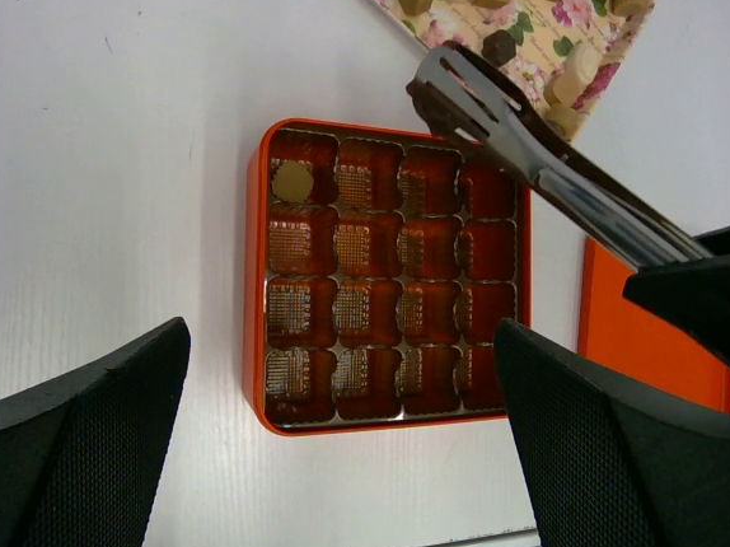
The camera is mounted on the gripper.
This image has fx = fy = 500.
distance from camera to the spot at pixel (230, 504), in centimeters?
Roughly 31.5 cm from the viewpoint.
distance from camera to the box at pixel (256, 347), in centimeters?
Roughly 27.2 cm from the viewpoint.
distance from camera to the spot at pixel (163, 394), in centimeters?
Roughly 12.7 cm from the viewpoint.
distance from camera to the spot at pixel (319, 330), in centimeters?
Roughly 32.5 cm from the viewpoint.
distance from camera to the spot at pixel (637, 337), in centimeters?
Roughly 43.8 cm from the viewpoint.
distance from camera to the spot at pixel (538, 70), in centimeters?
Roughly 40.9 cm from the viewpoint.
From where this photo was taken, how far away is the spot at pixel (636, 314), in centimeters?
Depth: 43.8 cm.
